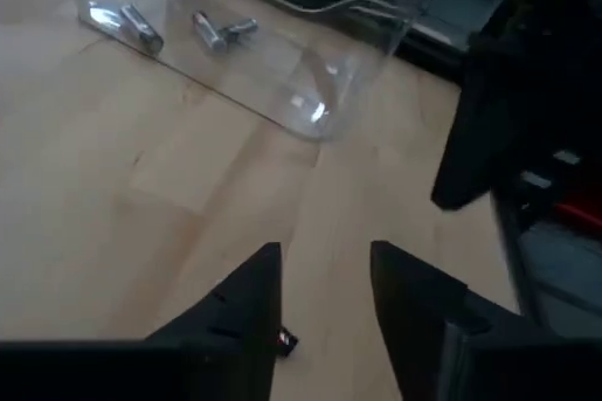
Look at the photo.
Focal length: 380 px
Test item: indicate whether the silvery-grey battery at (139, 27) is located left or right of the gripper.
left

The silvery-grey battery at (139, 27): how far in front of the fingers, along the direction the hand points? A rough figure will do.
approx. 220 mm

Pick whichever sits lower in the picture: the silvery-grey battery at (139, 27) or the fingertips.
the fingertips

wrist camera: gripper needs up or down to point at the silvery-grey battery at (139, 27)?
up

